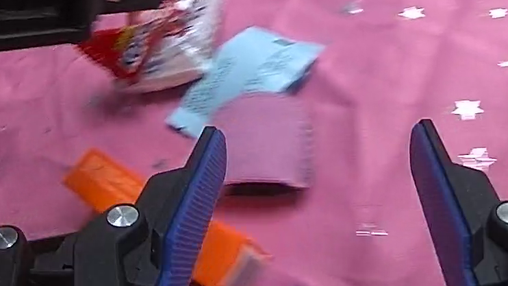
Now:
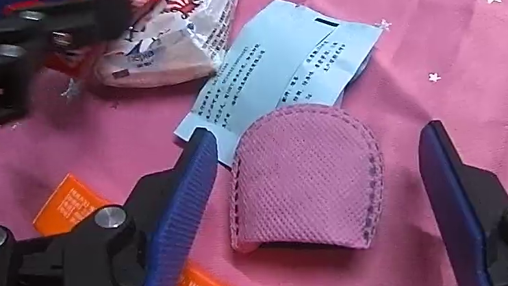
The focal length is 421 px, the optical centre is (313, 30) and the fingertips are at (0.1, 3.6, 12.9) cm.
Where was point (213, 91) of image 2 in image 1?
[198, 90]
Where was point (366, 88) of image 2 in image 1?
[310, 85]
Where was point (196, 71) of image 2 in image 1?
[187, 76]
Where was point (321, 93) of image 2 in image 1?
[273, 86]
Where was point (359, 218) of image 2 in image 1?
[293, 168]
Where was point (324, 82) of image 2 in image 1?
[274, 79]
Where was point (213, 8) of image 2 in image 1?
[201, 31]
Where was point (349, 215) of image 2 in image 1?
[285, 163]
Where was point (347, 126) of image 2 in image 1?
[287, 104]
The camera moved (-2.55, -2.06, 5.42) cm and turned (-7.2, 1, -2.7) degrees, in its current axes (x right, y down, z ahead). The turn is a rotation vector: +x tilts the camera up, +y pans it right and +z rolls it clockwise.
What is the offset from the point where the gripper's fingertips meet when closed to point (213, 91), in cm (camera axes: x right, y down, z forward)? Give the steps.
Match in image 1: (198, 90)
Lens distortion: small
With the camera's turn undone = (198, 90) rotated by (7.2, -1, 2.7) degrees = (190, 31)
Disparity in y = 31 − 91 = -60 px
Pixels from centre = 31 − 30 = 1 px
Depth = (focal length × move down − pixels from centre × move ahead) ÷ disparity = (421 × (-2.06) − 1 × 5.42) ÷ (-60) = (-867.26 − 5.42) ÷ (-60) = -872.68 ÷ (-60) = 14.5 cm
Right of the camera = (x − centre x) × depth ÷ focal length = (213 − 313) × 14.5 ÷ 421 = -3.4 cm
Down from the camera = (y − centre y) × depth ÷ focal length = (91 − 30) × 14.5 ÷ 421 = 2.1 cm
From the fingertips = (right, down, depth) − fingertips = (-3.4, 2.1, 14.5) − (0.1, 3.6, 12.9) = (-3.5, -1.5, 1.6) cm
Between the fingers? no
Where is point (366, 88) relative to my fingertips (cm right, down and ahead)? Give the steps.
Match in image 1: (310, 85)
Lens distortion: small
With the camera's turn undone = (310, 85) rotated by (7.2, -1, 2.7) degrees = (301, 31)
Disparity in x = 301 − 366 = -65 px
Pixels from centre = 301 − 313 = -12 px
Depth = (focal length × move right − pixels from centre × move ahead) ÷ disparity = (421 × (-2.55) − (-12) × 5.42) ÷ (-65) = (-1073.55 − (-65.04)) ÷ (-65) = -1008.51 ÷ (-65) = 15.5 cm
Right of the camera = (x − centre x) × depth ÷ focal length = (366 − 313) × 15.5 ÷ 421 = 2.0 cm
Down from the camera = (y − centre y) × depth ÷ focal length = (88 − 30) × 15.5 ÷ 421 = 2.1 cm
From the fingertips = (right, down, depth) − fingertips = (2.0, 2.1, 15.5) − (0.1, 3.6, 12.9) = (1.9, -1.5, 2.6) cm
Between the fingers? no
